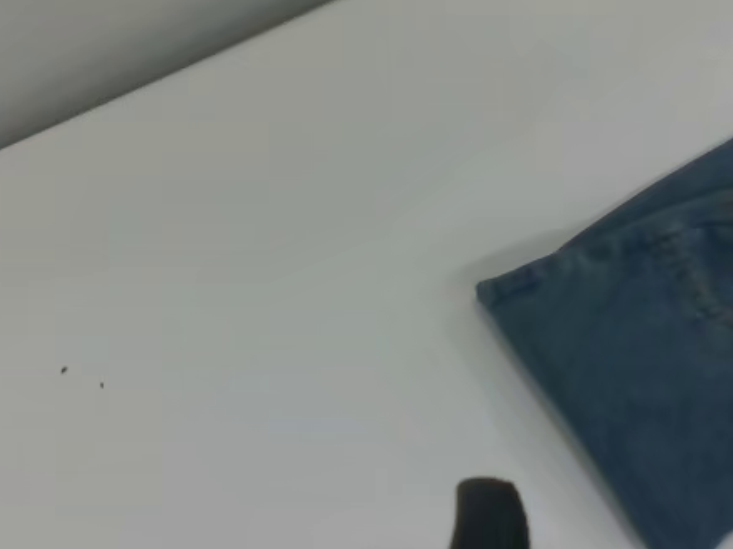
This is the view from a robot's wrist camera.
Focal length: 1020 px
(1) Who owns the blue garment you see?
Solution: Can't tell from the photo.
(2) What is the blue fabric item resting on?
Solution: A plain white surface.
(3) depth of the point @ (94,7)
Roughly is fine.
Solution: Roughly 65 centimeters.
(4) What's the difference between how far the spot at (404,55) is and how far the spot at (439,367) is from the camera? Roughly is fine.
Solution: 9 centimeters behind.
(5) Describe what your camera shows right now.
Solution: A blue denim-like garment lies on a mostly empty white surface, running out of view on the right. Two tiny dark specks are on the left side of the surface, and a grey band crosses the top left corner. A dark, rounded tip, probably part of the gripper, pokes in at the bottom edge.
